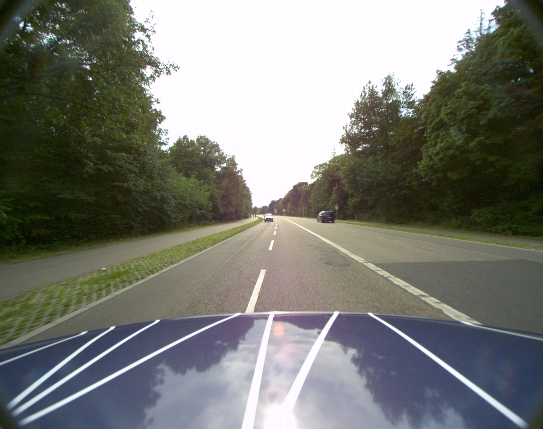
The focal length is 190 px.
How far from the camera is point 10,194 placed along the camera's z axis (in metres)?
8.41

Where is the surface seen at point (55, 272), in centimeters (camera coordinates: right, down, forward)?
(-684, 174, 600)

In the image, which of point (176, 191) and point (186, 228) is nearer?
point (176, 191)

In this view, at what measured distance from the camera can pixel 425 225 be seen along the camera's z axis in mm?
18902

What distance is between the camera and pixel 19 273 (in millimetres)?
5865

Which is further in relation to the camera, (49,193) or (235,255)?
(49,193)

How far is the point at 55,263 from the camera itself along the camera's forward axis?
22.9 ft

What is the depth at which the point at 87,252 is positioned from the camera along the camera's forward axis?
9057 mm

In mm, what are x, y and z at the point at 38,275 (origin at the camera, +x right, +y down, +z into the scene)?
(-6977, 1750, 5674)

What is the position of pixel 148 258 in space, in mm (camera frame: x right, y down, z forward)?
(-4964, 1673, 7651)

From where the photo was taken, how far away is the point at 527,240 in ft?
32.5

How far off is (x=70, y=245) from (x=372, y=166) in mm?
26370

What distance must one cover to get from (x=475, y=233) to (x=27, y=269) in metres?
23.5

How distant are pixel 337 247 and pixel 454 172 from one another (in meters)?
12.8

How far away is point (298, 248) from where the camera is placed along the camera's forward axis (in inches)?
354

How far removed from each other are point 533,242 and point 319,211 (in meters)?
49.7

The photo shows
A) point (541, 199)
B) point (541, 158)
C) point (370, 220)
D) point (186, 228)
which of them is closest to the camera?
point (541, 158)

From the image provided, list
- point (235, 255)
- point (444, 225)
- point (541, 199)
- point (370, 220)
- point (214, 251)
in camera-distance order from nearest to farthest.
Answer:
1. point (235, 255)
2. point (214, 251)
3. point (541, 199)
4. point (444, 225)
5. point (370, 220)

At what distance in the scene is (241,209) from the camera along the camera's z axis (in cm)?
4818

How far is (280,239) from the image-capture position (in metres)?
12.2

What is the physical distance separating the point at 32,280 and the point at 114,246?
225 inches

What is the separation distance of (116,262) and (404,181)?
83.6ft

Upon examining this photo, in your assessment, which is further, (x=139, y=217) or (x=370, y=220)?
(x=370, y=220)
